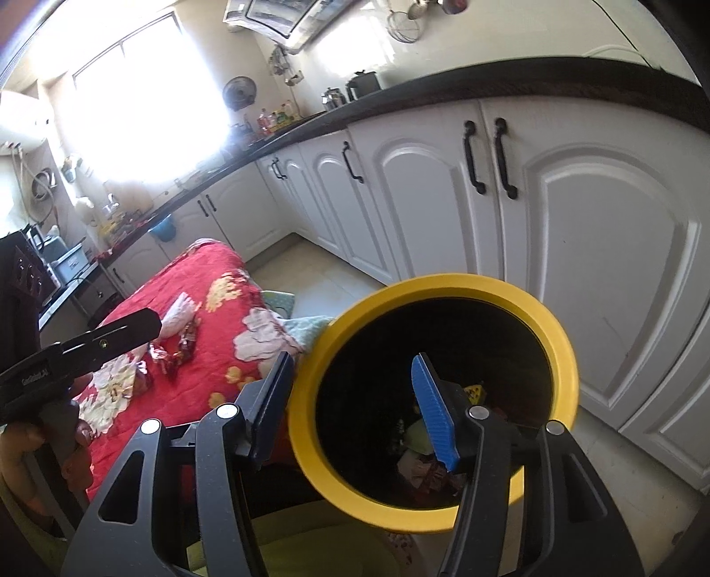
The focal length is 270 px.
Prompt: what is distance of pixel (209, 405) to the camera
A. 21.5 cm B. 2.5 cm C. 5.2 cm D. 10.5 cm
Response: A

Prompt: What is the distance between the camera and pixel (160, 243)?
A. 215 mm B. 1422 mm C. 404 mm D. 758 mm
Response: B

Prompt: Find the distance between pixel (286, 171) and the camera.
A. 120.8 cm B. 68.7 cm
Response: A

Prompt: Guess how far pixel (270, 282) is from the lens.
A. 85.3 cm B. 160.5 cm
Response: B

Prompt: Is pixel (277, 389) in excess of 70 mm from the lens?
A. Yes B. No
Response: A

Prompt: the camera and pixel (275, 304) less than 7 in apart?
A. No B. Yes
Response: A

